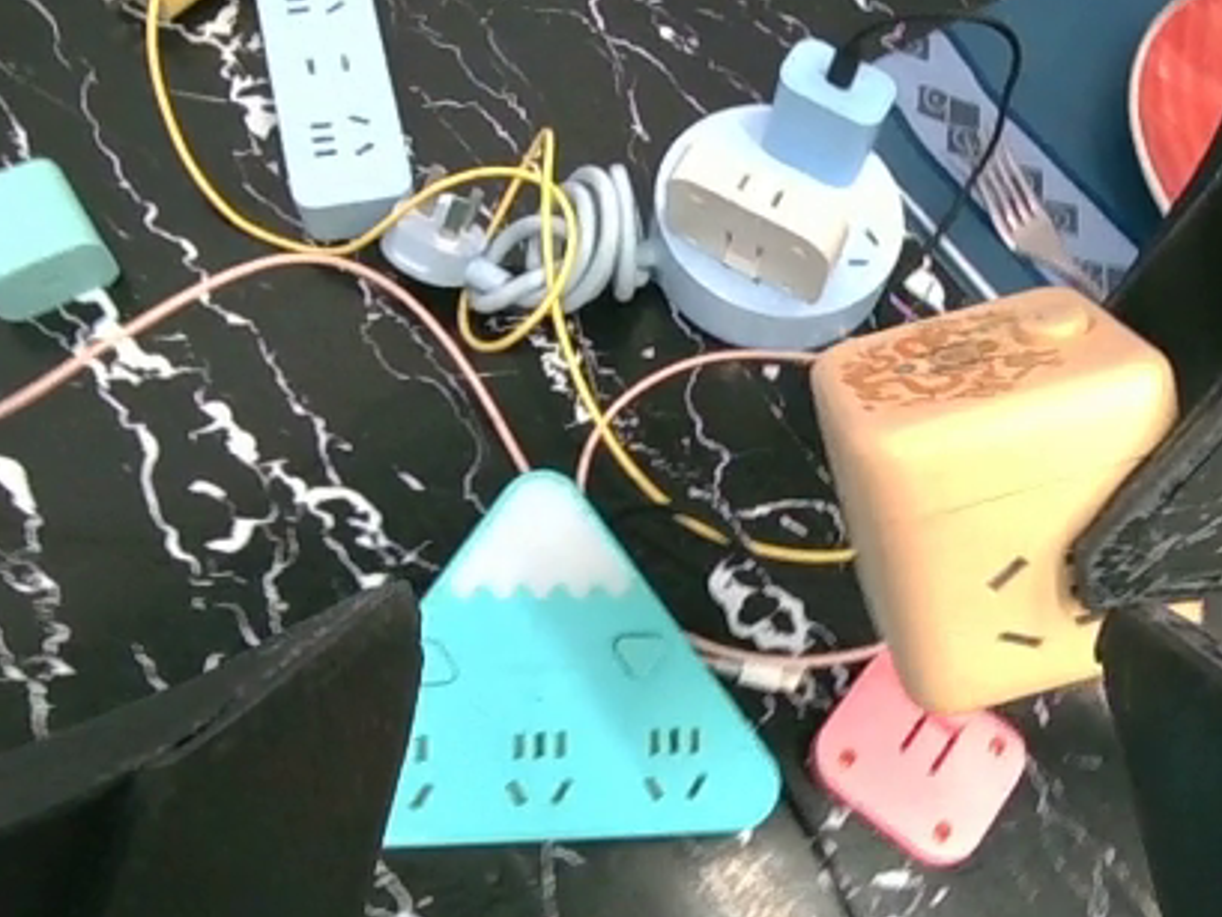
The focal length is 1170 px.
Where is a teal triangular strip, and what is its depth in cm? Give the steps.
Location: (575, 694)
Edge pixels: (567, 478), (583, 842)
Size in pixels = √((583 − 567)² + (842 − 478)²) = 364 px
True size ≈ 11.4 cm
Depth = focal length × true size / size in pixels = 1170 × 11.4 / 364 = 36.6 cm
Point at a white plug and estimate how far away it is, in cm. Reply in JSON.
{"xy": [455, 231], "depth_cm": 43.1}
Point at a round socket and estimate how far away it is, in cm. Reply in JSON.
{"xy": [778, 315], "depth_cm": 44.2}
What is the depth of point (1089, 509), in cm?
19.5
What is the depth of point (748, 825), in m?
0.37
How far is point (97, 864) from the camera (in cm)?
7.5
